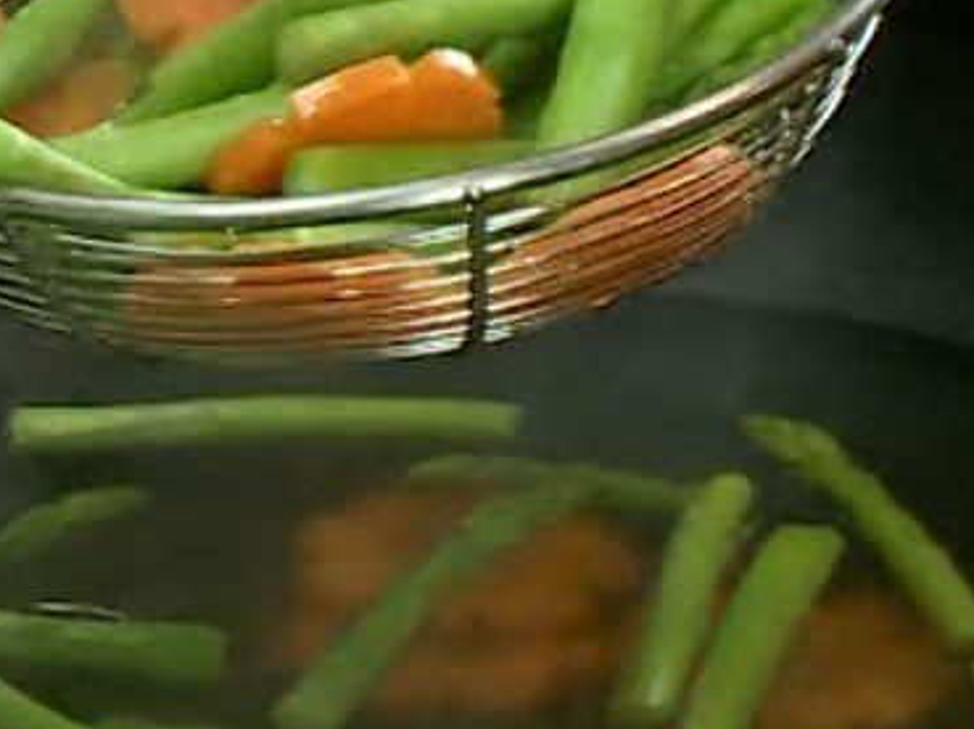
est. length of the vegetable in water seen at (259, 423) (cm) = 8
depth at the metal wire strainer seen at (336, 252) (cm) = 71
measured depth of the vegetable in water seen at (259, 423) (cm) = 84
